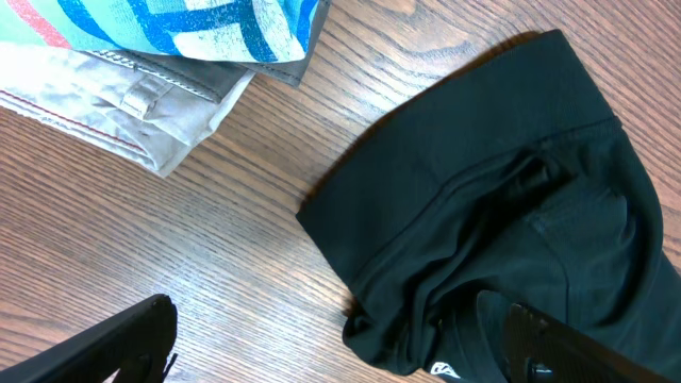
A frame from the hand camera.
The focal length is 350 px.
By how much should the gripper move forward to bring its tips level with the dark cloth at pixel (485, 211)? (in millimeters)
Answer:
116mm
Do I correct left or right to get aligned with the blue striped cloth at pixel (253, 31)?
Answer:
Left
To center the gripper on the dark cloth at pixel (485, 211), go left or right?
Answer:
Right
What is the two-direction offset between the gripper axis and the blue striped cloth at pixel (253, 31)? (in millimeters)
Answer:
Left by 29mm, up by 70mm
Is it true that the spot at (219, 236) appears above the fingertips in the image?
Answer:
Yes
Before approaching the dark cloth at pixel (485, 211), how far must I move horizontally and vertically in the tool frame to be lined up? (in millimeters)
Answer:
Right by 90mm, down by 32mm
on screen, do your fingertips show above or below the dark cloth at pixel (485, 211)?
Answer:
Below
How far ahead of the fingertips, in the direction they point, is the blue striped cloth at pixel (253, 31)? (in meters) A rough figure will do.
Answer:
0.06m
